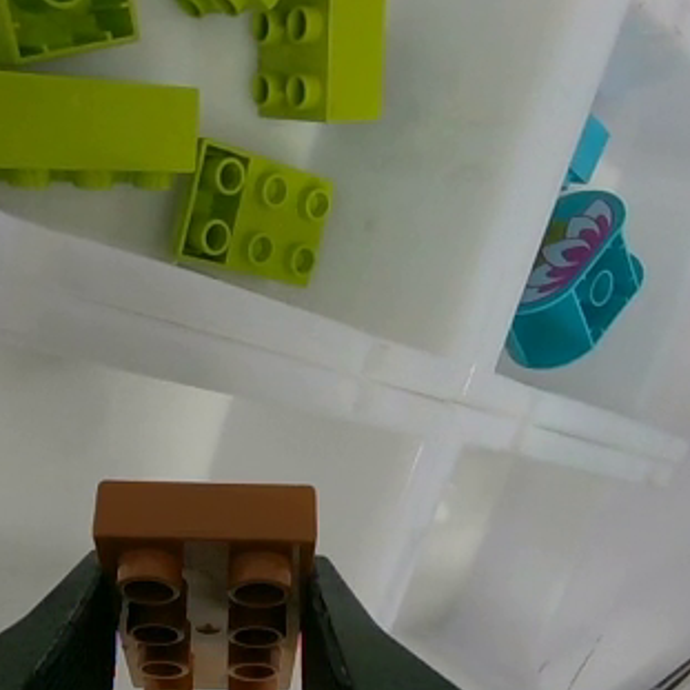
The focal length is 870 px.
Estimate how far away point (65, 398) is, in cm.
24.5
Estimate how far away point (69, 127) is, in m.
0.187
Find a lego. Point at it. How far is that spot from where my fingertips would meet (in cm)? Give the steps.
Where the fingertips would meet: pixel (211, 566), depth ≈ 14.9 cm
Lego: pixel (29, 129), depth ≈ 18.2 cm
Forward = object depth - fingertip depth = 18.2 - 14.9 = 3.3 cm
Right of the fingertips ≈ -3.9 cm
Down from the fingertips ≈ -8.8 cm
Total distance = √(forward² + right² + down²) = √(3.3² + (-3.9)² + (-8.8)²) = 10.2 cm
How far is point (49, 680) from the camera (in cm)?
9.1
